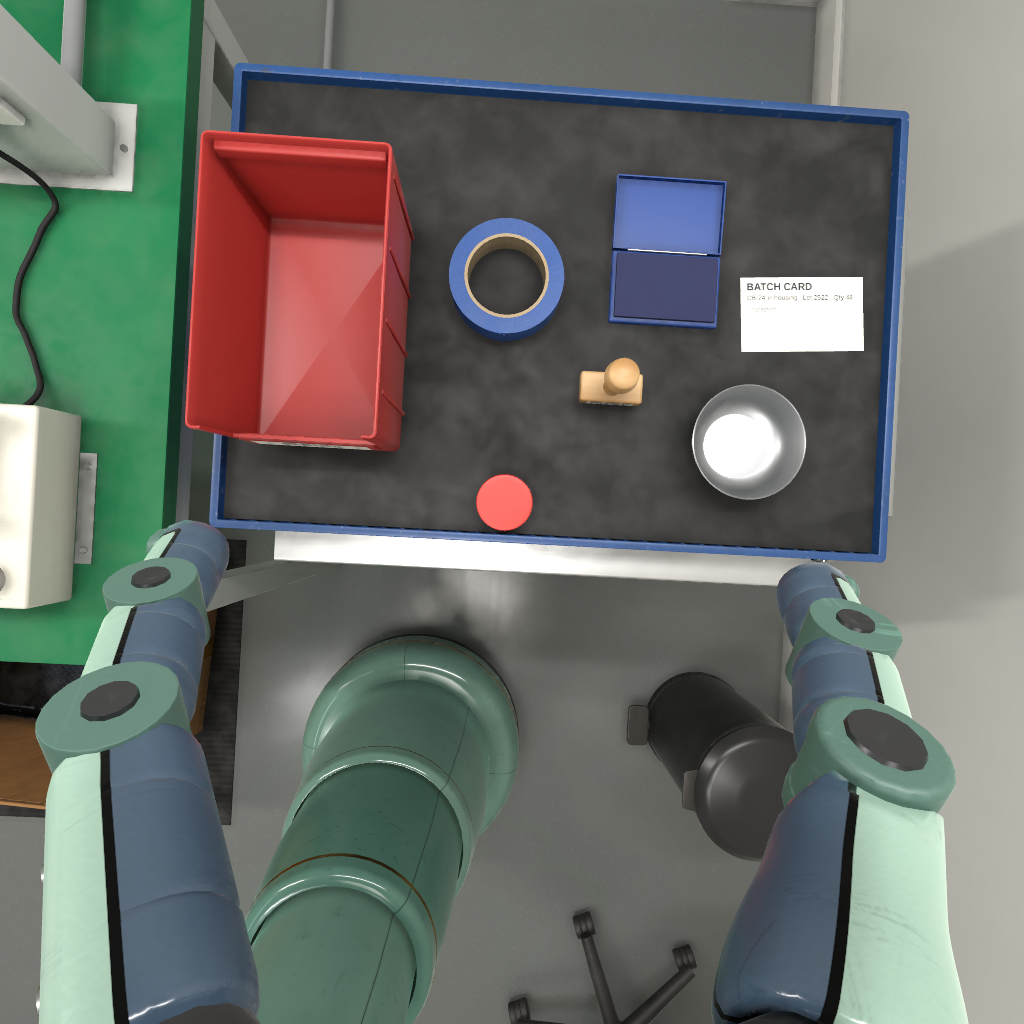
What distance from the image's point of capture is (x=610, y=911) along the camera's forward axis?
4.555 feet

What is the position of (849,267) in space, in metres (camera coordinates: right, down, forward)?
(0.348, -0.252, 0.582)

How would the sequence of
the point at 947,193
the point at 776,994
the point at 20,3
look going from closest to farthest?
1. the point at 776,994
2. the point at 20,3
3. the point at 947,193

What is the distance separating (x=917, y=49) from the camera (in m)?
1.056

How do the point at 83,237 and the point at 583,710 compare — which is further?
the point at 583,710

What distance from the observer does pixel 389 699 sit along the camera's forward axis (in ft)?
3.553

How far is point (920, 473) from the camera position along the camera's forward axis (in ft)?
3.250

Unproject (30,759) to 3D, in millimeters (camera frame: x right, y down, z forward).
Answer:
(-961, 494, 1127)

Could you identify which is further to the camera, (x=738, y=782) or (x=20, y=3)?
(x=738, y=782)

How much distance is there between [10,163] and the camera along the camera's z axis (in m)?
0.595

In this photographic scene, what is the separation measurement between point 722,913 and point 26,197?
1.866m

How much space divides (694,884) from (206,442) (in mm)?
1612

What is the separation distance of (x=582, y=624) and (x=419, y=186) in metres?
1.051

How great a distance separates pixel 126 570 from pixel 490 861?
155.8 cm

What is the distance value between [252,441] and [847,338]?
596 millimetres

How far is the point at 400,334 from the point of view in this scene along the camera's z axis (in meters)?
0.534

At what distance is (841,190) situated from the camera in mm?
582

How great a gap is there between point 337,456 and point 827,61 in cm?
157.4

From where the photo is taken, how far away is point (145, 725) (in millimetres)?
52

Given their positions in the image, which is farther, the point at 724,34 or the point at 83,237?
the point at 724,34

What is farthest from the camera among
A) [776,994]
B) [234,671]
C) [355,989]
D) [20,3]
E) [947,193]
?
[234,671]

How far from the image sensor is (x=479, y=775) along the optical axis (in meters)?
1.023

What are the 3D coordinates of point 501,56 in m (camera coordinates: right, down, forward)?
(-0.026, -1.116, 1.384)
